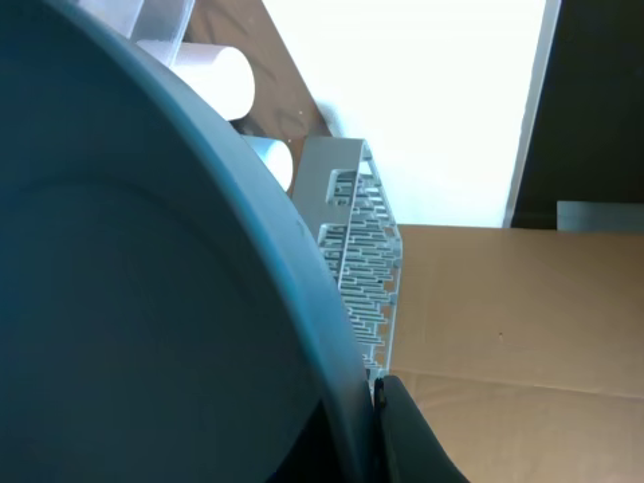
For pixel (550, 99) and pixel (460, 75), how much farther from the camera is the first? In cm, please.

~16.7 cm

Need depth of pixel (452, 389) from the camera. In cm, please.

~107.3 cm

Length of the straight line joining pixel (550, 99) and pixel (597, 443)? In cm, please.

~77.2 cm

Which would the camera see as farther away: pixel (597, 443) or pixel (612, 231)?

pixel (612, 231)

